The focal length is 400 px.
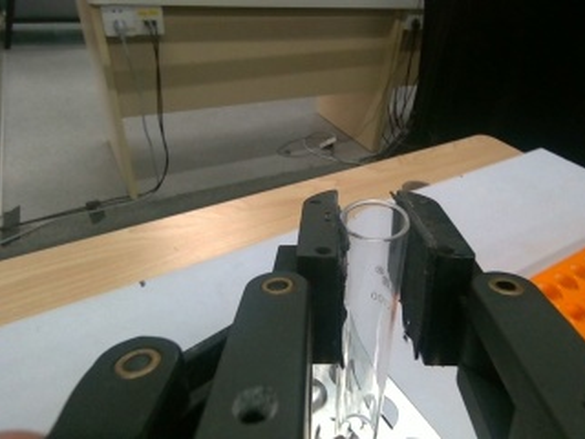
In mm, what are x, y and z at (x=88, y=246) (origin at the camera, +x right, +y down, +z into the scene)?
(-193, 25, 396)

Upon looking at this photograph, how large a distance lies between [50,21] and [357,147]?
2.87m

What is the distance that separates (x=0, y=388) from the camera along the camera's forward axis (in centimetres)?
25.9

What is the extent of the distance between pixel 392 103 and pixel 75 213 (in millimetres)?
1417

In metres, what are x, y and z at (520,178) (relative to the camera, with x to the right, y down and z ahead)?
(0.305, -0.055, 0.506)

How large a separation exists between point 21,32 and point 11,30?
13.50 inches

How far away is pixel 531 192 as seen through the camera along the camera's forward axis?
479 millimetres

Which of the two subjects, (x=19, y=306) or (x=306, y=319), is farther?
(x=19, y=306)

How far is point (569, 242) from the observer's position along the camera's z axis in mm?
401

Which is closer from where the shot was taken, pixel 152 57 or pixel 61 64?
pixel 152 57

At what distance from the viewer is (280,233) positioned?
0.42m

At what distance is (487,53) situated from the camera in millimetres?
1290

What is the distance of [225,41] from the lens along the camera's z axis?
1.43 m

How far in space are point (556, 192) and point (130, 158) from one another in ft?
5.00

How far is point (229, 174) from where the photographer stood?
1774 millimetres

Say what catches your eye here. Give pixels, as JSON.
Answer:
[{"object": "clear glass test tube", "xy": [370, 310]}]

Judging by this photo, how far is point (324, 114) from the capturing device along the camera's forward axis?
233.1 centimetres

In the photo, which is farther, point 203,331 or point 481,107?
point 481,107
